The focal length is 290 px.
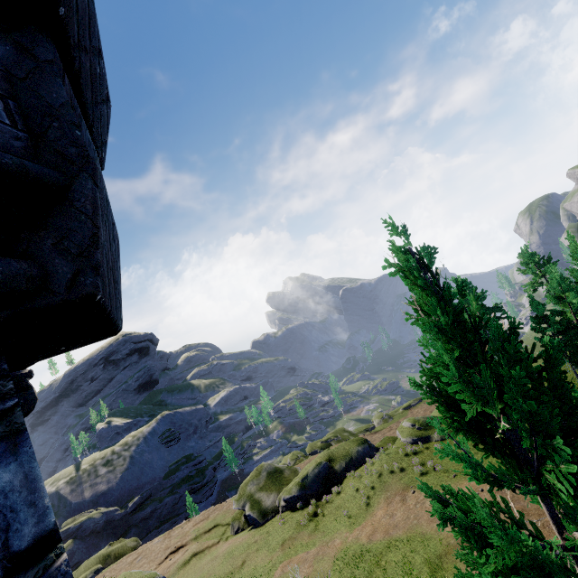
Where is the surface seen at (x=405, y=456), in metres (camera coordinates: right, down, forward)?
(11.32, 16.22, 27.98)

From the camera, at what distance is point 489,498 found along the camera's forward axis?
764 inches

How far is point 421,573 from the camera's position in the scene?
55.8 feet

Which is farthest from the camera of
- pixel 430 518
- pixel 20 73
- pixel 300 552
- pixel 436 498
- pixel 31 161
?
pixel 300 552

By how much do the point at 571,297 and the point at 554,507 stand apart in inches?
1123

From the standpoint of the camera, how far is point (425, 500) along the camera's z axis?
2253cm

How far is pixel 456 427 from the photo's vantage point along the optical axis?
14.1 ft

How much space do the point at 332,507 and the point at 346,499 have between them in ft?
6.33

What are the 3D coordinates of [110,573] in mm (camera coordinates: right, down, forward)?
(-28121, 44779, 45562)

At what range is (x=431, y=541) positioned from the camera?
1888 centimetres

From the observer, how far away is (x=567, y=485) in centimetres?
314

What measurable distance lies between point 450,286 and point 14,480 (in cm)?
460

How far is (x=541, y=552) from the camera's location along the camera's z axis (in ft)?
9.56

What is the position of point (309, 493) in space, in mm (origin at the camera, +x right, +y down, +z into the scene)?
(2287, 23026, 32531)

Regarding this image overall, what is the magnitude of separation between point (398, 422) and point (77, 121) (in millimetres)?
69473

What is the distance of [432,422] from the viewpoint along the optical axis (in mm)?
3863

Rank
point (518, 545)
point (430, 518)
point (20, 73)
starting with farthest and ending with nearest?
point (430, 518) > point (518, 545) > point (20, 73)

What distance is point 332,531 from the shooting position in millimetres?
26109

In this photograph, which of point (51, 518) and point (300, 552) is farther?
point (300, 552)

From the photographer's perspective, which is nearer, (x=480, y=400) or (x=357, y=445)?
(x=480, y=400)

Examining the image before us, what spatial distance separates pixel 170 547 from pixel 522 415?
201 ft

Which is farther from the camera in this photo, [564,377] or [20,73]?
[564,377]

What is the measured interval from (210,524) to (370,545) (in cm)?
3769
